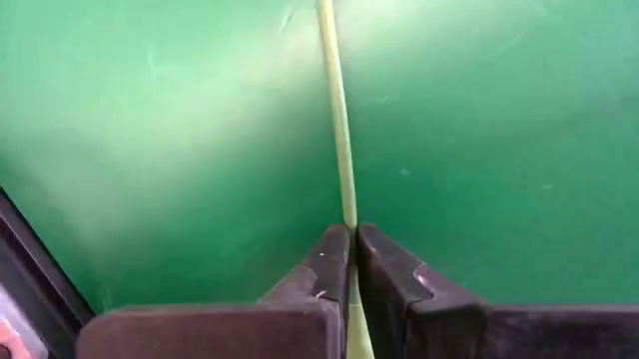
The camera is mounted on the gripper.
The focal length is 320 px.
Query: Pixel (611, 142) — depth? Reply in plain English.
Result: About 0.102 m.
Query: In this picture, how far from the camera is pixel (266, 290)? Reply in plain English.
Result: It's 0.114 m away.
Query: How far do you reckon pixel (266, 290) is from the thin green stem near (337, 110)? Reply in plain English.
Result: About 0.067 m.
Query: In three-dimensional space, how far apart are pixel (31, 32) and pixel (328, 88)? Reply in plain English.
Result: It comes to 0.090 m.
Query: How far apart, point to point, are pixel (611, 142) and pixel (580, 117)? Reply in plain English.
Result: My estimate is 0.014 m.
